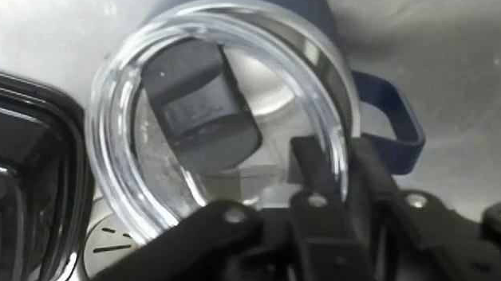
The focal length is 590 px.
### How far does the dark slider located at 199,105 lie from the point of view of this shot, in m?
0.193 m.

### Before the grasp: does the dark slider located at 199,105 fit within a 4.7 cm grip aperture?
Yes.

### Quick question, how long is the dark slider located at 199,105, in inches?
1.8 in.

